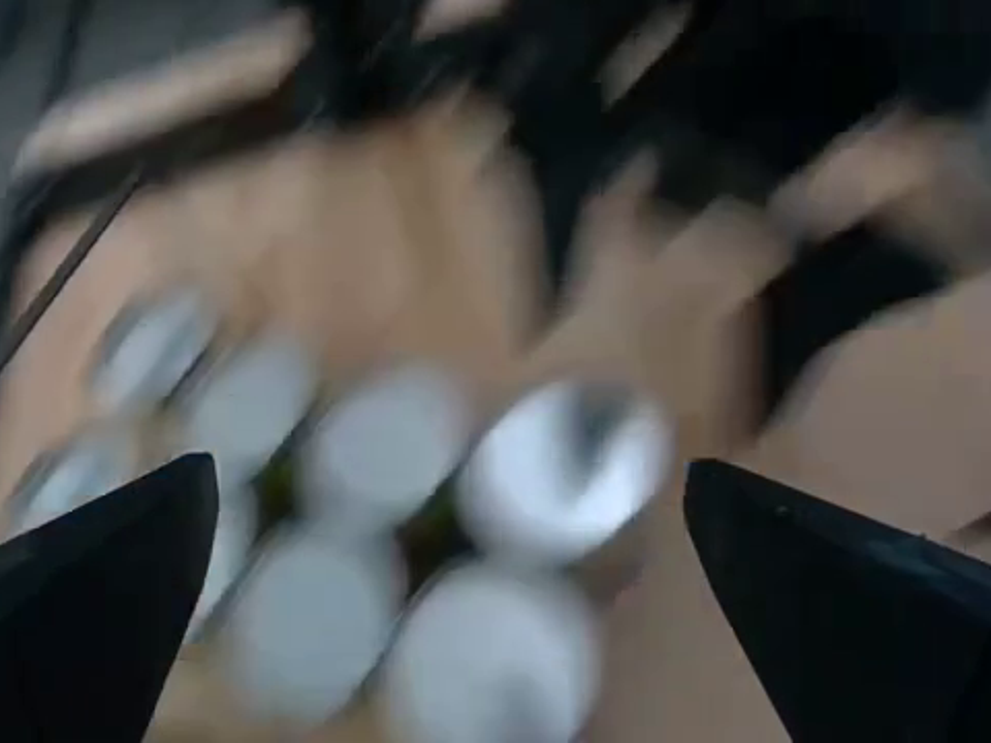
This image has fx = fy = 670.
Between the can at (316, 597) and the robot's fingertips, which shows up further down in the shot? the can at (316, 597)
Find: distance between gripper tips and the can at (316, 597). about 15.4 cm
